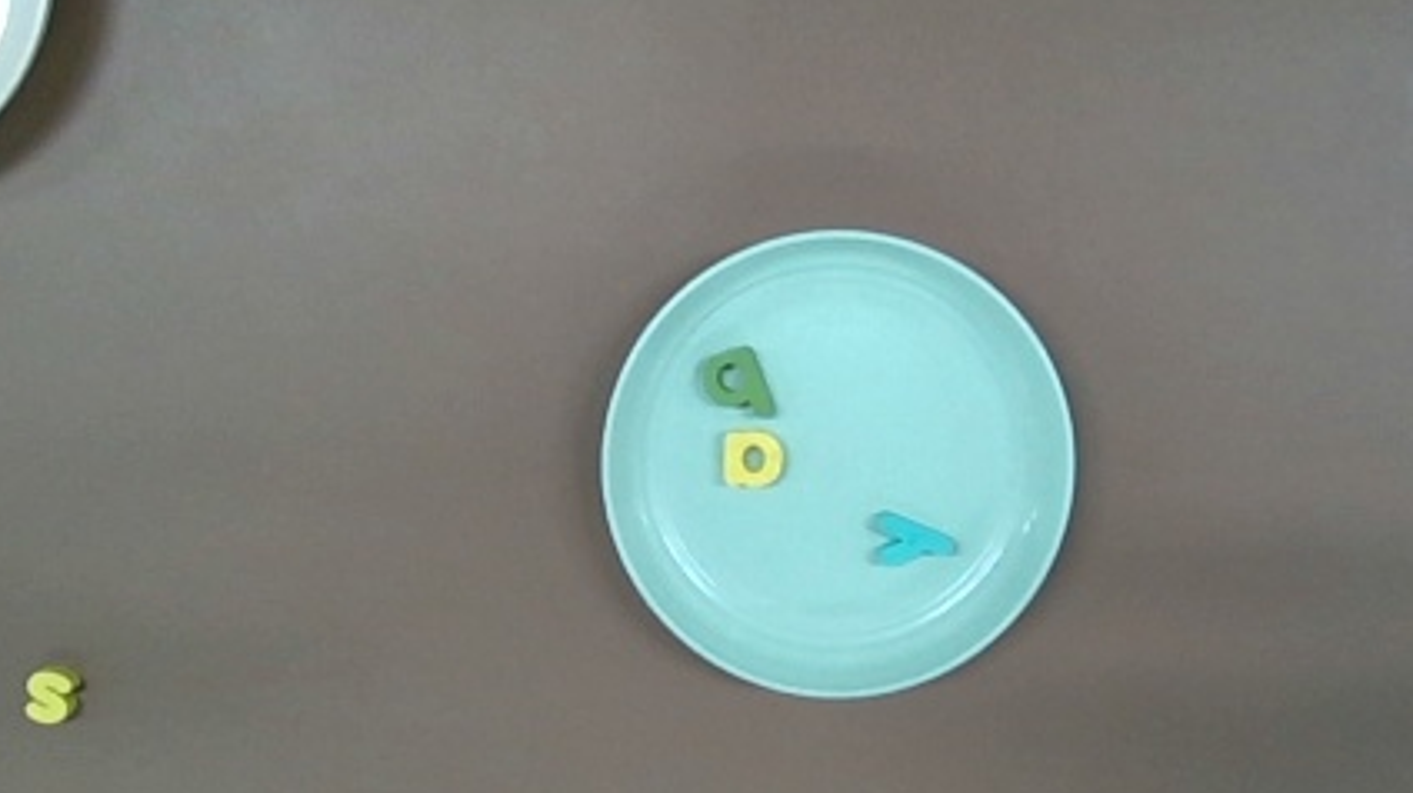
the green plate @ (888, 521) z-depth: 56.1 centimeters
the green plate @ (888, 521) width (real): 19.6 centimeters
